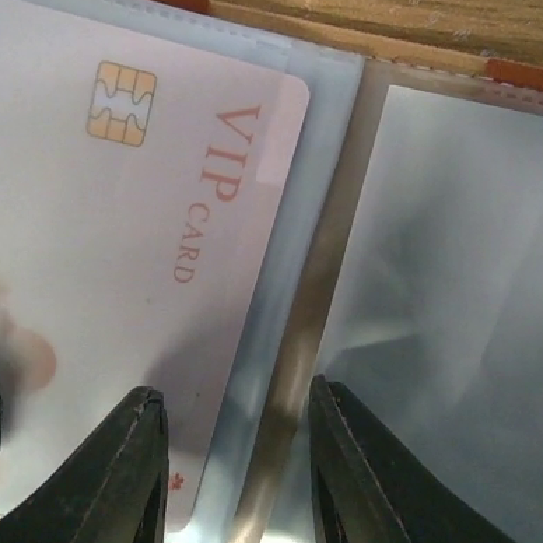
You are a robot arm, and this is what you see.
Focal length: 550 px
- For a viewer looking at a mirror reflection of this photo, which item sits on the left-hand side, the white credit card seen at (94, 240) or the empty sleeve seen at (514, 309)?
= the empty sleeve
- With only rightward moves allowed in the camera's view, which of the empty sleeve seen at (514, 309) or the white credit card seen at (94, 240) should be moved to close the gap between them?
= the white credit card
